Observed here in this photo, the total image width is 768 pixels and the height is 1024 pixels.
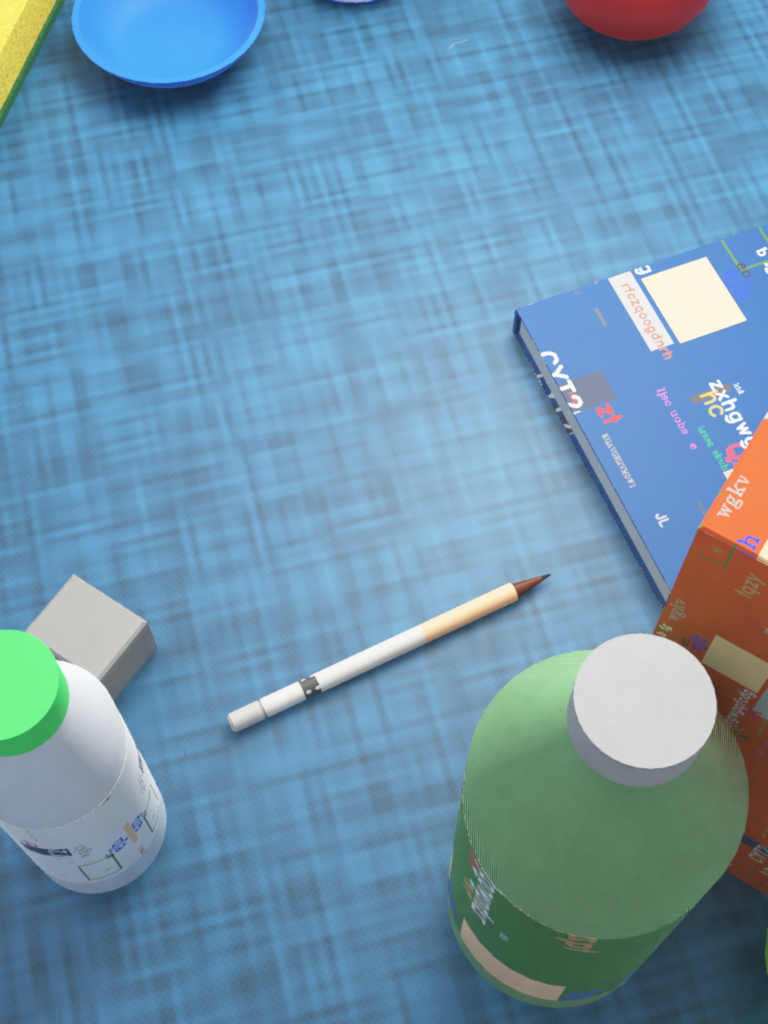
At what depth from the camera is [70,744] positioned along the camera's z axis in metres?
0.367

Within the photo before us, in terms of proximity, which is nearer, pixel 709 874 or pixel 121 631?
pixel 709 874

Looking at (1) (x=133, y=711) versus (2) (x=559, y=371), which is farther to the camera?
(2) (x=559, y=371)

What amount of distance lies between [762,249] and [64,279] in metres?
0.290

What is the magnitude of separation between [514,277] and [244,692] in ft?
0.695

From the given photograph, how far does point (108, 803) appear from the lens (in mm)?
395

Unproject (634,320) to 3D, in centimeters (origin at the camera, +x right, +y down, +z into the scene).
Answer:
(10.0, -7.6, 54.6)

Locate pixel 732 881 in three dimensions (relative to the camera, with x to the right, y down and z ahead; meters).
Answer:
(0.116, 0.123, 0.459)

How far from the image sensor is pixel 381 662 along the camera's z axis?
1.611 feet

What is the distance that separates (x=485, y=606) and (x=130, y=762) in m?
0.152

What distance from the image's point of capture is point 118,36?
2.089ft

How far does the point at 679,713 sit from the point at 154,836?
8.82 inches

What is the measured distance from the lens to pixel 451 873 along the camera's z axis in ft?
1.390

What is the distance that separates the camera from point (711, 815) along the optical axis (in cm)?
31.9

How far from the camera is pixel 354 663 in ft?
1.601

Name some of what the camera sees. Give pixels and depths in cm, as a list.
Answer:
- bottle [592, 818]: 30.8 cm
- bowl [166, 37]: 63.7 cm

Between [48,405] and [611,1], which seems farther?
[611,1]

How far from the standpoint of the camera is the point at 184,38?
0.637m
